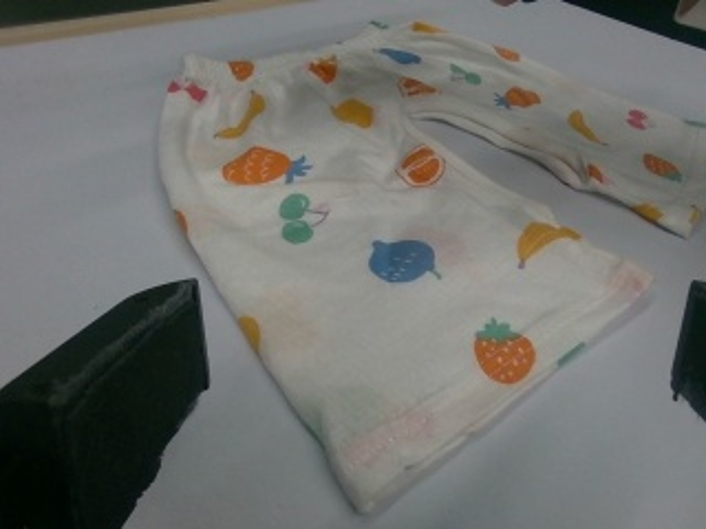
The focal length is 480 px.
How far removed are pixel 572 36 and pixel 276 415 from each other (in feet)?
1.547

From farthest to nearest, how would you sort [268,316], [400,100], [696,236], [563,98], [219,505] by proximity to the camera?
1. [563,98]
2. [400,100]
3. [696,236]
4. [268,316]
5. [219,505]

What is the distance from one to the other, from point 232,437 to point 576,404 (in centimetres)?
11.8

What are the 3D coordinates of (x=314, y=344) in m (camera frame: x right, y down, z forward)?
(-0.014, 0.029, 0.176)

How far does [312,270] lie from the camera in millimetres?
202

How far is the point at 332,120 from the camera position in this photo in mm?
285

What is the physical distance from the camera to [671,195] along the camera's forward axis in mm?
260

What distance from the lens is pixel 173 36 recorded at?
1.229 feet

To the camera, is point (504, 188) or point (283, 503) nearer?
point (283, 503)

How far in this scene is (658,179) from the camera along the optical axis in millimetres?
274

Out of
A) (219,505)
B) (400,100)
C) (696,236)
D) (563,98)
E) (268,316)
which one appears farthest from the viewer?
(563,98)

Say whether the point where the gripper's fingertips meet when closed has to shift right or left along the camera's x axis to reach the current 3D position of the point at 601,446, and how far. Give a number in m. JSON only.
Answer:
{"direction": "right", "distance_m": 0.064}

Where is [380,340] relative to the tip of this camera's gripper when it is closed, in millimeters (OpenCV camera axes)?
(-10, 21, 67)

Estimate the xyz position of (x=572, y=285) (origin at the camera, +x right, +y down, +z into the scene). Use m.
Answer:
(0.097, 0.009, 0.203)

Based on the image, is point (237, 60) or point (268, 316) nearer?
point (268, 316)

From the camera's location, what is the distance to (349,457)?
0.142 m

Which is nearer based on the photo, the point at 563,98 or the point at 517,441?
the point at 517,441

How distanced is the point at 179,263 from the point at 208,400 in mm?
67

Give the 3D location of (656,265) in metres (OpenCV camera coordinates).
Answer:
(0.148, 0.001, 0.221)

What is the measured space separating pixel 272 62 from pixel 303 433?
0.263 metres

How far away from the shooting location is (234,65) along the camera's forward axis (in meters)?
0.318

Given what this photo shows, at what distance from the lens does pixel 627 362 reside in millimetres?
179

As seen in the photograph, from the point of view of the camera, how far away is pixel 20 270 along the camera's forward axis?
0.197 metres

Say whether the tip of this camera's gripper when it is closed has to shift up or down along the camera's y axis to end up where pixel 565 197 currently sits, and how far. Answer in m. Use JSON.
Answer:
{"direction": "up", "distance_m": 0.045}

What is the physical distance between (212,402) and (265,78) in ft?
0.745

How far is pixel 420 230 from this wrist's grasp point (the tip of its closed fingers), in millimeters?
114

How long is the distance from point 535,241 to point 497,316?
5.3cm
